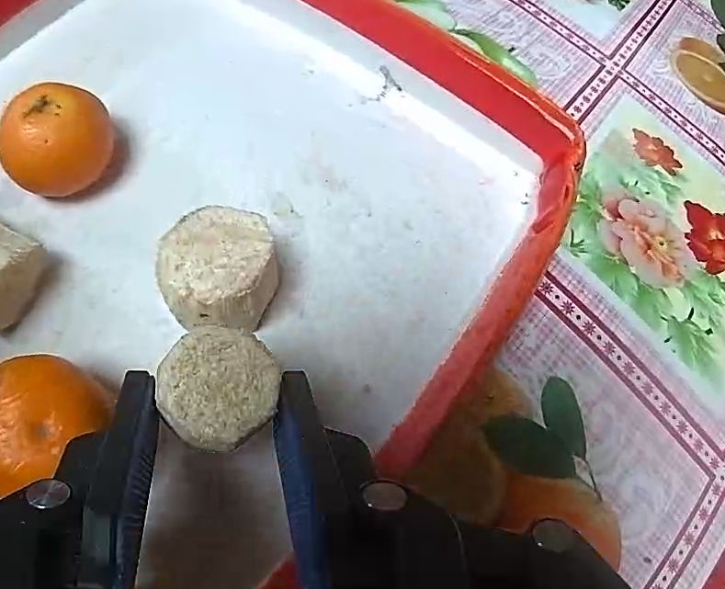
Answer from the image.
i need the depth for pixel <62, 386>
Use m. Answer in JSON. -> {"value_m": 0.104}
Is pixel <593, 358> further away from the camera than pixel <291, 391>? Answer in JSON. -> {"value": true}
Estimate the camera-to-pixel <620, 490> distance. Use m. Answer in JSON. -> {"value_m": 0.146}
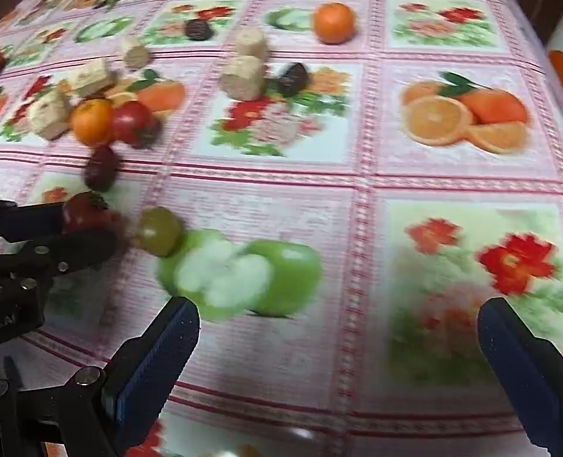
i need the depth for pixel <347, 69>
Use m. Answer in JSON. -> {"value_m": 0.245}
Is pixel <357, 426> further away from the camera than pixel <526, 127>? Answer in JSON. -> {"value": false}
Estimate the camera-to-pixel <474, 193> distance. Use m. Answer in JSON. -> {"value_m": 0.173}
